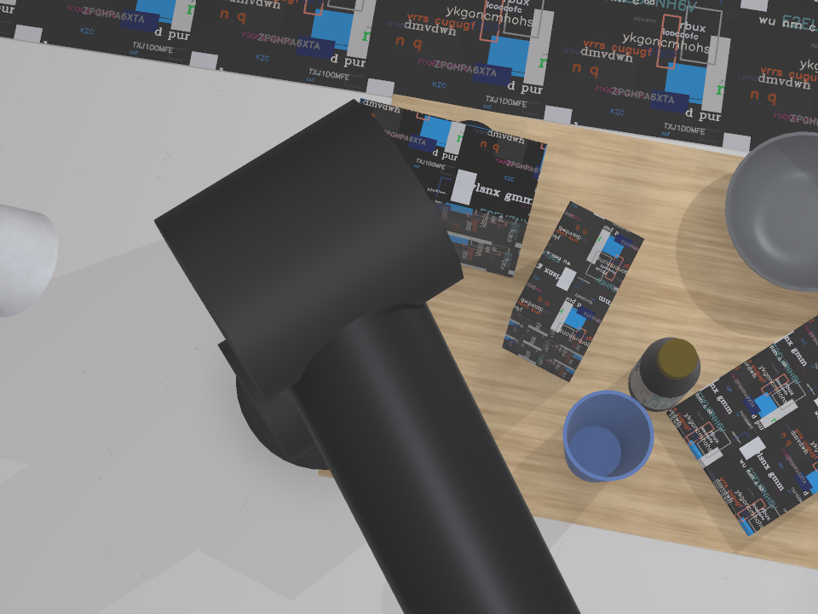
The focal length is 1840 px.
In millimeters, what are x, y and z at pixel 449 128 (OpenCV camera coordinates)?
(30, -134, 1384)

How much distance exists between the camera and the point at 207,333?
1.544m

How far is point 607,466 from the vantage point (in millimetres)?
1517

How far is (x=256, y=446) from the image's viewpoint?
1525 millimetres

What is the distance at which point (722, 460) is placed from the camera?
1509 millimetres

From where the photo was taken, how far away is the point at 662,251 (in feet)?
5.113

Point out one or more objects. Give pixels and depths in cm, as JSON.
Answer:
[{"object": "cup", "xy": [607, 437], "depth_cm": 152.2}]

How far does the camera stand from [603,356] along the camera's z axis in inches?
60.63

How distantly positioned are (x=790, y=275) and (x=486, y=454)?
676 mm

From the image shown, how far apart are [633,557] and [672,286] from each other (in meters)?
0.231

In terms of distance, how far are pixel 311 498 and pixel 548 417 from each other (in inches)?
8.18

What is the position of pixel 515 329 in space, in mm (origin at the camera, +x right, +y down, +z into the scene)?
(84, 18, 1446)

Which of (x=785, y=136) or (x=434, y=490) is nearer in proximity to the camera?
(x=434, y=490)

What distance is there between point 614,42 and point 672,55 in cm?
7.9

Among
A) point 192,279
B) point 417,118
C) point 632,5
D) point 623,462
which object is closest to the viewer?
point 192,279

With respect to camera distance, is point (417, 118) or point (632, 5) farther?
point (632, 5)

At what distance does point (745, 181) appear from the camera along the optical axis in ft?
5.086

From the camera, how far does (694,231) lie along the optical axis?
1562mm
